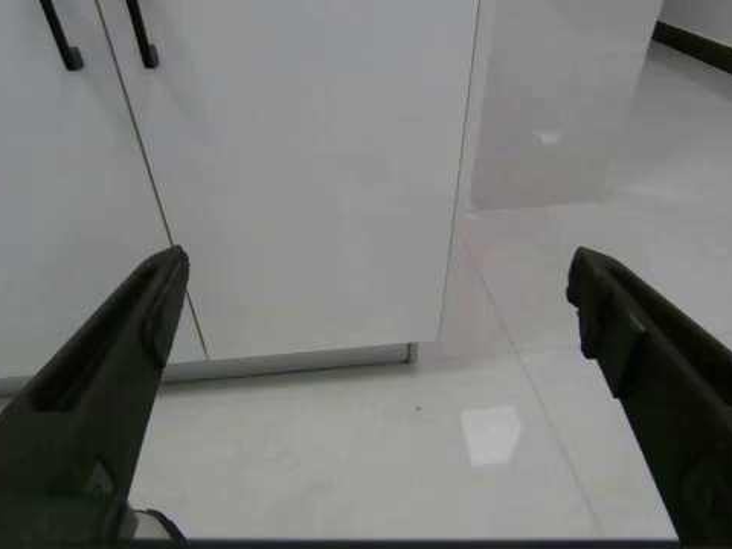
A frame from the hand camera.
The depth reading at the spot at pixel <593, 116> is 1.262 m.
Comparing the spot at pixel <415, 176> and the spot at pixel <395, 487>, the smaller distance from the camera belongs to the spot at pixel <415, 176>.
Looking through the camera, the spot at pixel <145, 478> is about 0.757 m away.
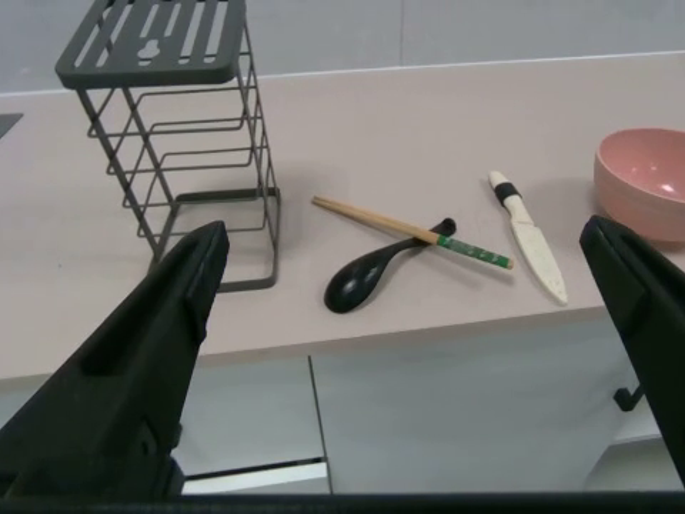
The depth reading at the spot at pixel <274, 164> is 0.599 m.
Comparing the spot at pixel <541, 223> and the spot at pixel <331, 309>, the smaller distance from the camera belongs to the spot at pixel <331, 309>.
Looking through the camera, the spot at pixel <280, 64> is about 0.823 m away.
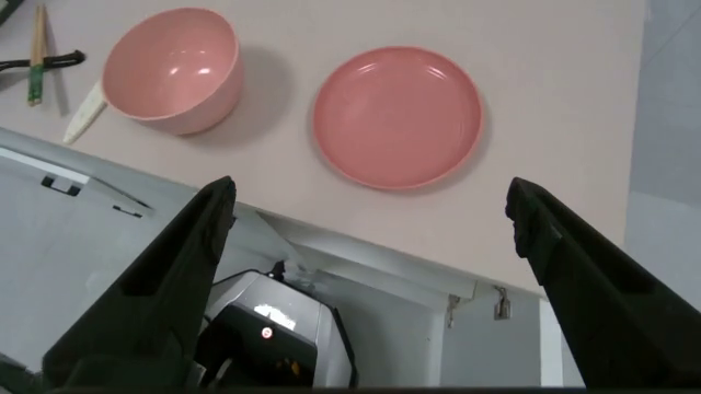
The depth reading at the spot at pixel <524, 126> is 0.350 m.
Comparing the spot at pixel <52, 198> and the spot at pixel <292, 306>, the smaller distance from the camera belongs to the spot at pixel <292, 306>.
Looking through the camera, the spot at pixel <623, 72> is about 0.354 m away.
